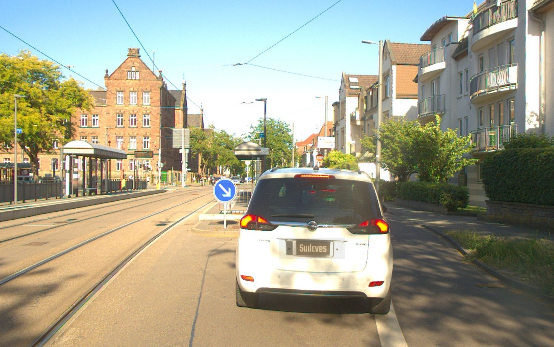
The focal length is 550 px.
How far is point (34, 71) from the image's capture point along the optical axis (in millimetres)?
55941

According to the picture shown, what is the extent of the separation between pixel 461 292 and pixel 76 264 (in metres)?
6.45

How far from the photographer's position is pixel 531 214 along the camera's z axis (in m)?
16.2

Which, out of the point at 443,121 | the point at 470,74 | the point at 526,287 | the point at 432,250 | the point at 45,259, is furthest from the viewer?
the point at 443,121

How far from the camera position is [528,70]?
2470cm

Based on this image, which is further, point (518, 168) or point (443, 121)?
point (443, 121)

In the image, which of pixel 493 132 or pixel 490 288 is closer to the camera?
pixel 490 288

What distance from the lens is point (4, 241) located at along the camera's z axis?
13.3m

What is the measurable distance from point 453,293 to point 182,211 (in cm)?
1859

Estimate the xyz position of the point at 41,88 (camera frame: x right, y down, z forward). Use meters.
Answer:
(-22.77, -7.85, 53.65)

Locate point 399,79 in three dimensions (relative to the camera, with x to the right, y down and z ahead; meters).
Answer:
(11.15, -8.08, 49.72)

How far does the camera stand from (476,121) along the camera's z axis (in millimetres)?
30301

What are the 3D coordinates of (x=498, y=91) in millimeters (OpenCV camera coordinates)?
(10804, -3791, 26603)

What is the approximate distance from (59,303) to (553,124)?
22640 mm

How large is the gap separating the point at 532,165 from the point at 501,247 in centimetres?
675

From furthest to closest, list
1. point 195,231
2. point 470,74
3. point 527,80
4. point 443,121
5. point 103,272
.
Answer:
1. point 443,121
2. point 470,74
3. point 527,80
4. point 195,231
5. point 103,272

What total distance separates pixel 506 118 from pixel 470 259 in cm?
1780

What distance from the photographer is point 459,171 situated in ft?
112

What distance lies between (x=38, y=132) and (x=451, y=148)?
4003cm

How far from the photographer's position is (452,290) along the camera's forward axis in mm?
7839

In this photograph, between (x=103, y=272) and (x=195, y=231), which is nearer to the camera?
(x=103, y=272)

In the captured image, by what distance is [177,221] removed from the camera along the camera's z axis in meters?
19.0

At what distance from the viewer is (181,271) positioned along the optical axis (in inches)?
355
